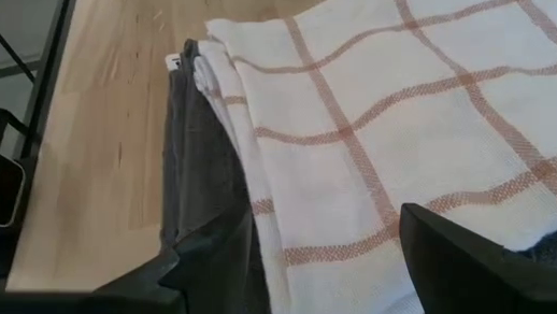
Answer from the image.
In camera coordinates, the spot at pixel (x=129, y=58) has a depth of 0.292 meters.
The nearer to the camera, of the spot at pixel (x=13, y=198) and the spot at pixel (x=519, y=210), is the spot at pixel (x=519, y=210).
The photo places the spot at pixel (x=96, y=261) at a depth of 0.188 meters.
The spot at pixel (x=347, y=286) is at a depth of 0.142 meters.
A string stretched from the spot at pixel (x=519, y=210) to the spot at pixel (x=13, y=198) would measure 0.264 meters.
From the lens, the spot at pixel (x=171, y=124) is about 0.234 meters away.
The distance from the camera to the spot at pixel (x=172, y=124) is 0.233 meters.
